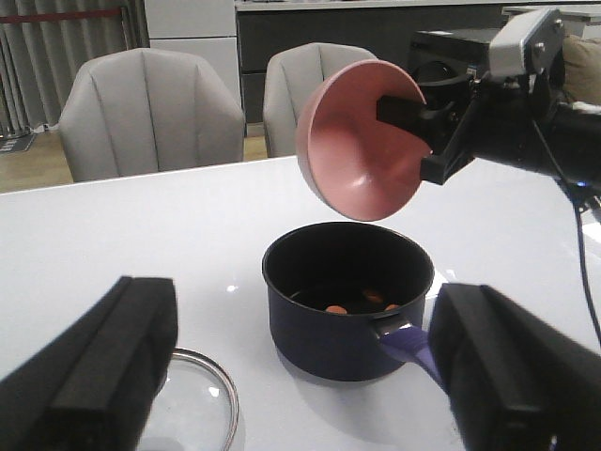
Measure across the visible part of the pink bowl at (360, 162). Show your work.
Physical size ≈ 13.0 cm
Edges: (353, 63), (371, 220)
Size in pixels = √((371 − 353)² + (220 − 63)²) = 158 px
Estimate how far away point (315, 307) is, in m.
0.527
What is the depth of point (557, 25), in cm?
32.1
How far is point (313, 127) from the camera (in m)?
0.409
